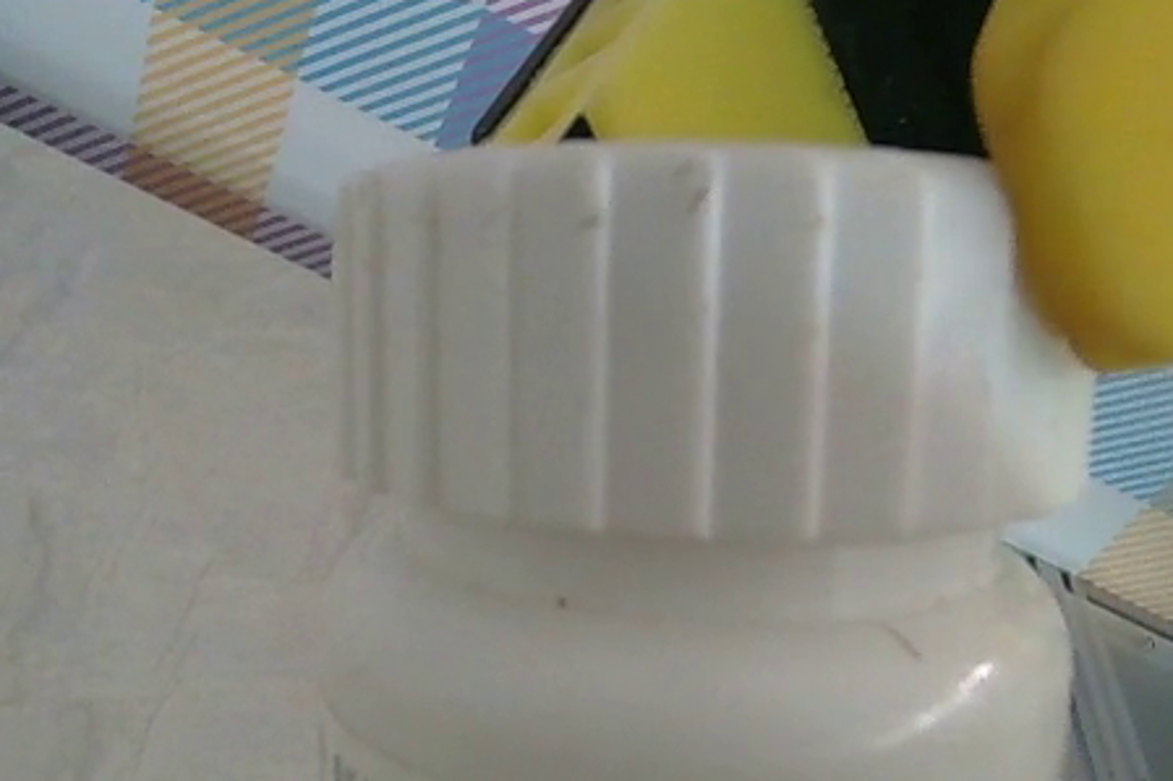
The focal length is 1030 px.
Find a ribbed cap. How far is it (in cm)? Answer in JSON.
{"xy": [701, 343], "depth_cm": 3.8}
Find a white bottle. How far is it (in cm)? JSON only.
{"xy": [701, 669], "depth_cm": 4.4}
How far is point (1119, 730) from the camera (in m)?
0.615
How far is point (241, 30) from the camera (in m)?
0.593
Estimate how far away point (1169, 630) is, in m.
0.735
